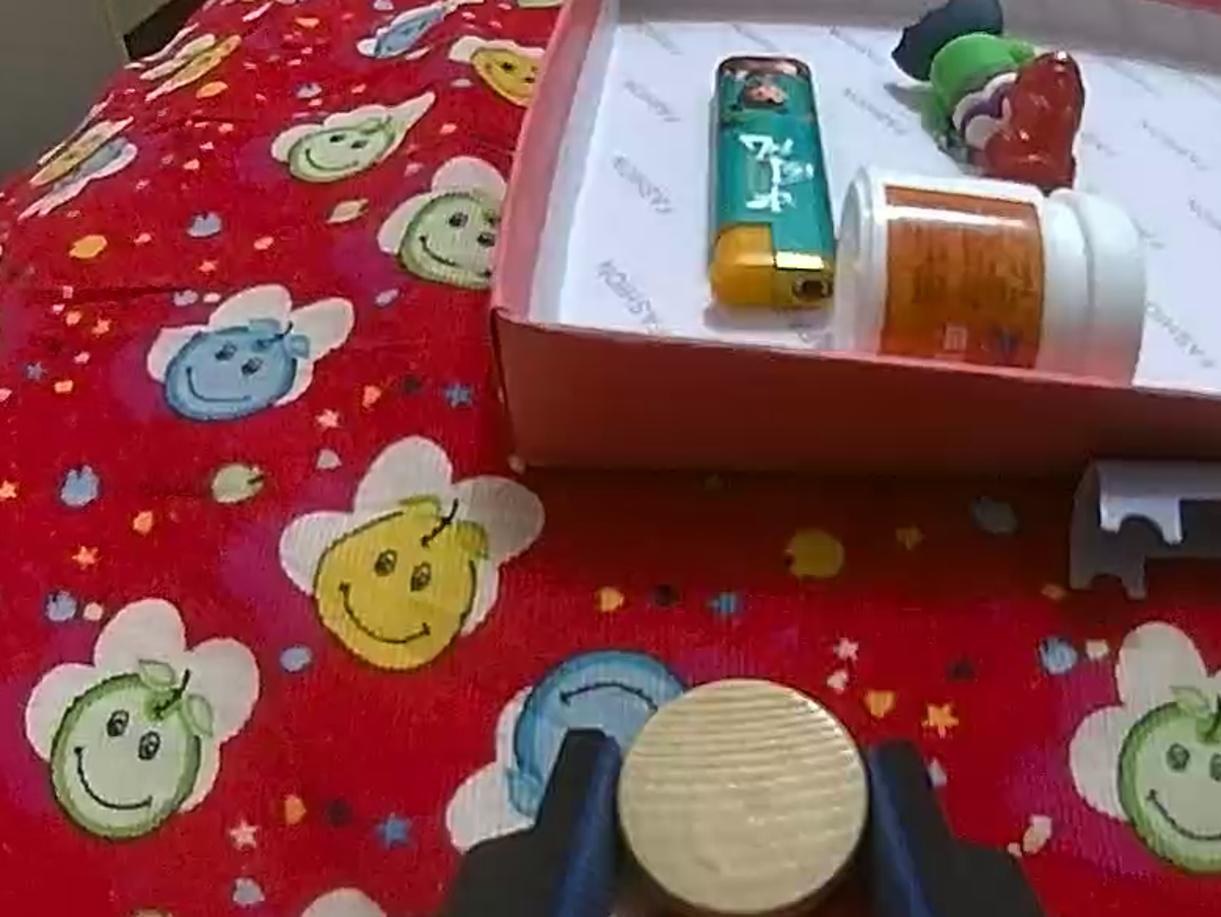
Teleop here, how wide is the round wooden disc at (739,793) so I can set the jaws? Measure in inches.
1.2
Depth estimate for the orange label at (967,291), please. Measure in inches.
5.0
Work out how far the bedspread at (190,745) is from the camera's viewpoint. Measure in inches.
4.9
